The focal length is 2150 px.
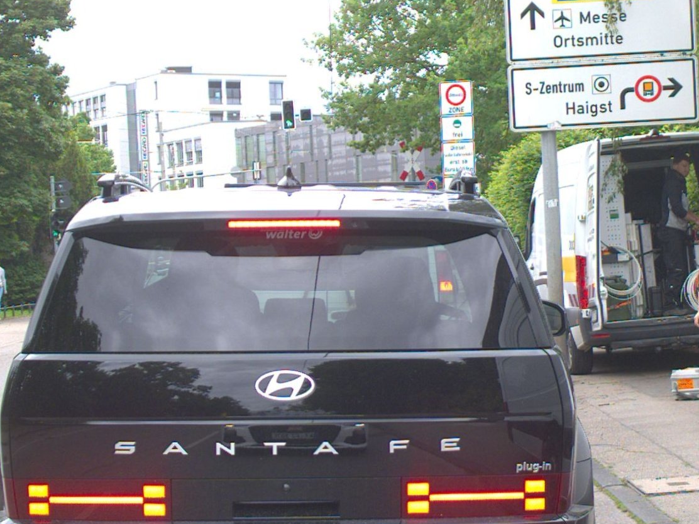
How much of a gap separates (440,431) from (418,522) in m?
0.26

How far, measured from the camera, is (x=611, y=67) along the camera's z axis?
22.9 metres

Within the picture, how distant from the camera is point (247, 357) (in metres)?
6.60

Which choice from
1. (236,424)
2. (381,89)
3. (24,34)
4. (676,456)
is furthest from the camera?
(381,89)

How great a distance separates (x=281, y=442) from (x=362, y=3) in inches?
2238

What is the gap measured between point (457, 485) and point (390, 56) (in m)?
56.4

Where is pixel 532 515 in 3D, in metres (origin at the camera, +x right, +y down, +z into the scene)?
(0.52, 0.71, 6.10)

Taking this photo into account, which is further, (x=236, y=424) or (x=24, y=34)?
(x=24, y=34)

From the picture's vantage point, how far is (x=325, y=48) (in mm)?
62573

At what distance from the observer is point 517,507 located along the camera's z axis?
6043mm

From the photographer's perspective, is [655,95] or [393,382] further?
[655,95]

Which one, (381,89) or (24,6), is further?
(381,89)

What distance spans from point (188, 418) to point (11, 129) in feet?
173

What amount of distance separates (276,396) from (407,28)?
59.2 metres

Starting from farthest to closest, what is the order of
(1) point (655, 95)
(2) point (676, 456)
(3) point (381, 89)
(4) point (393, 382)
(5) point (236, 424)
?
1. (3) point (381, 89)
2. (1) point (655, 95)
3. (2) point (676, 456)
4. (4) point (393, 382)
5. (5) point (236, 424)

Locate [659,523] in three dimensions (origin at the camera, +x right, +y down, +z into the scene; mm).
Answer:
(1690, 1417, 11709)

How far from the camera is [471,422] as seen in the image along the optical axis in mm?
6062

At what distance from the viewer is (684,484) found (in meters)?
13.6

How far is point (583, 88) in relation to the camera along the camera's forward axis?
75.2ft

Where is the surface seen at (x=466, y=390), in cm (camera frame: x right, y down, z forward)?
(33, 36, 603)

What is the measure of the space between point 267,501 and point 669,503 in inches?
278

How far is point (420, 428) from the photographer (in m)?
6.02

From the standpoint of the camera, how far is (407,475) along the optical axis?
6073 mm
